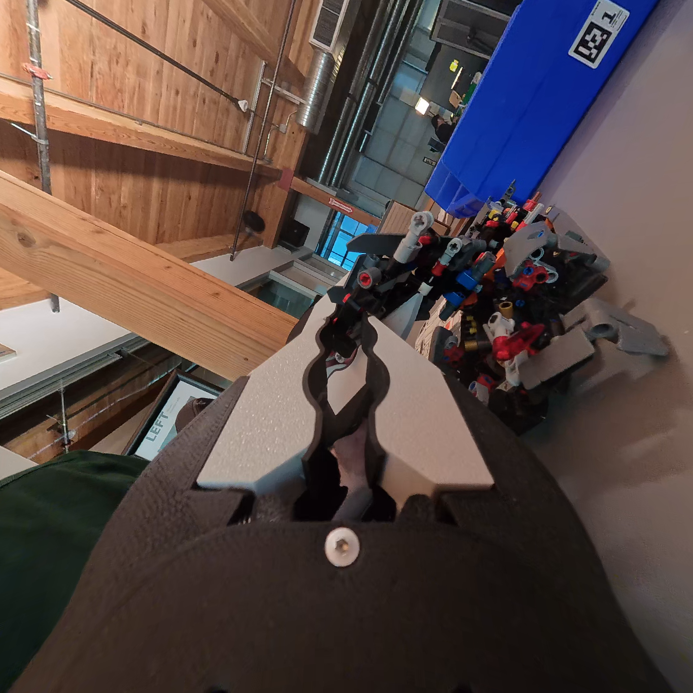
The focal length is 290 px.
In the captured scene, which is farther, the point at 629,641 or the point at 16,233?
the point at 16,233

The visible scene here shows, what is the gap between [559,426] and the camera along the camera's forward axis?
142 millimetres

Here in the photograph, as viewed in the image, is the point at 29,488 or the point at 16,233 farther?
the point at 16,233

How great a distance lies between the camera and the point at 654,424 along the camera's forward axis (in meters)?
0.104

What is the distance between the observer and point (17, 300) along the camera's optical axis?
6.847 ft

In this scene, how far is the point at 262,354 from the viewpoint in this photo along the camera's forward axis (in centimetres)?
70.1

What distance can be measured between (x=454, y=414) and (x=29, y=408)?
12.303ft

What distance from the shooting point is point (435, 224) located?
2.059ft

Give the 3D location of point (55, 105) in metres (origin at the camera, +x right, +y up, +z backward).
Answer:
(-1.807, 1.500, -1.807)

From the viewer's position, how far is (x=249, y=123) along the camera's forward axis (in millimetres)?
4102

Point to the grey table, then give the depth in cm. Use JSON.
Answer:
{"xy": [618, 487], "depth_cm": 10.5}

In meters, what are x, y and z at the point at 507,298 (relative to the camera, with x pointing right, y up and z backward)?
(0.100, 0.030, -0.181)

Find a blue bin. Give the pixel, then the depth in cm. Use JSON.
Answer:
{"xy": [525, 101], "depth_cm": 27.9}

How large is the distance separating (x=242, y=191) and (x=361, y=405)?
5.492m

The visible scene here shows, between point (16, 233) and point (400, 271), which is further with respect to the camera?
point (16, 233)

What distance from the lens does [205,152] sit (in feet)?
10.108

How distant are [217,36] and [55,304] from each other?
3.143m

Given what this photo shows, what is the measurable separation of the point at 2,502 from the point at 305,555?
0.384 m

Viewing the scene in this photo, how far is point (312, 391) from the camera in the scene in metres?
0.100
